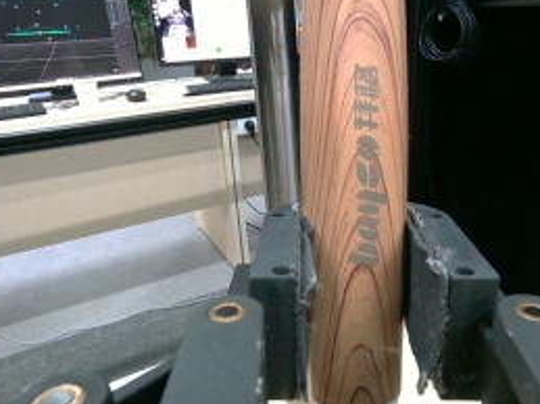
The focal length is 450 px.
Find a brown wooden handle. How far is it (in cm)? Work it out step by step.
Position in the image: (355, 109)
Edge pixels: (303, 191), (405, 191)
Apparent size = 405 - 303 = 102 px
Actual size ~ 2.2 cm
Distance = focal length * actual size / apparent size = 450 * 2.2 / 102 = 9.7 cm
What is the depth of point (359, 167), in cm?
9.4
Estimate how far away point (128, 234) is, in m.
2.306
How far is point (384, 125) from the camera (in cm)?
9.4
